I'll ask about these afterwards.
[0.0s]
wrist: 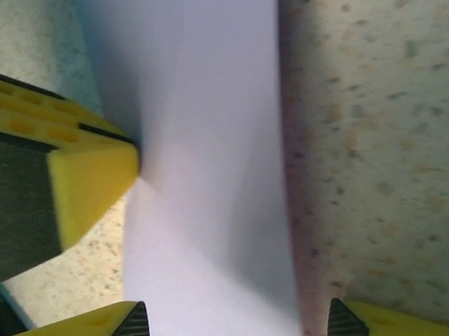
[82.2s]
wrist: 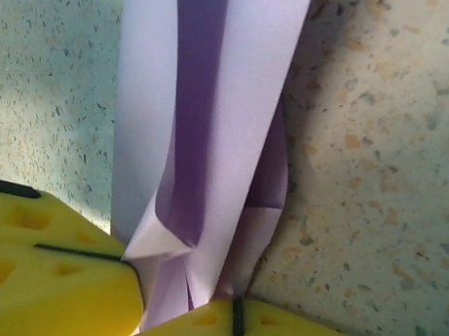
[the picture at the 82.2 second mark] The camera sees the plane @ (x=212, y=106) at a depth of 9 cm.
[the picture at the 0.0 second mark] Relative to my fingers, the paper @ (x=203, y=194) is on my left.
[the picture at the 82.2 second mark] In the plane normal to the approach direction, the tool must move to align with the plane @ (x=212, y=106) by 1 cm to the left and 5 cm up.
